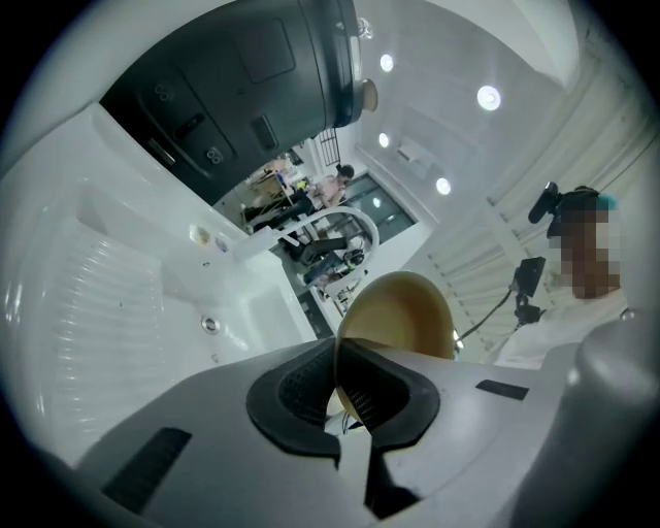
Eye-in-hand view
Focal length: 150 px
### Need to know how much deeper point <223, 166> is than point <394, 276>. Answer in m.
by 0.26 metres

### What distance is there between point <427, 256> and point <223, 166>? Answer in m.
Roughly 3.08 metres.

### does the camera sit more than 0.2 metres from point <229, 315>
Answer yes or no.
Yes.

